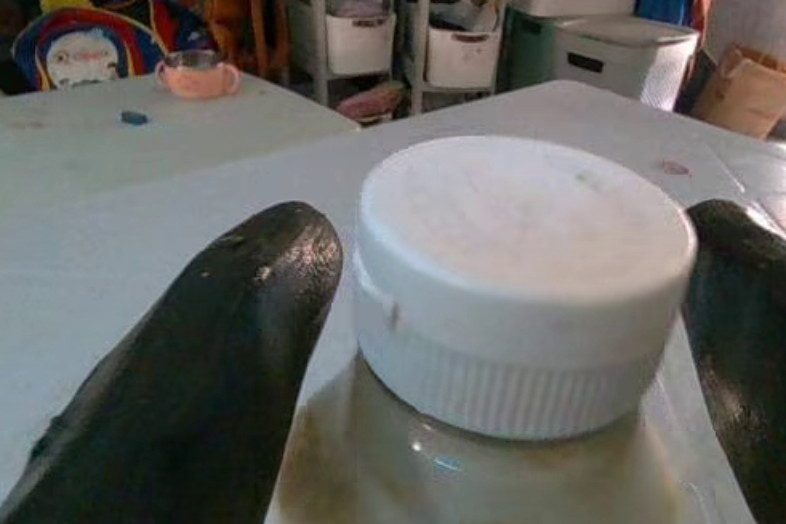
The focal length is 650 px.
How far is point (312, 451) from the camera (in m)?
0.077
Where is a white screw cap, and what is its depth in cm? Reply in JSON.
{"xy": [521, 273], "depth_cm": 6.2}
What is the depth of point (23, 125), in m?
1.056
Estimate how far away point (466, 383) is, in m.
0.063
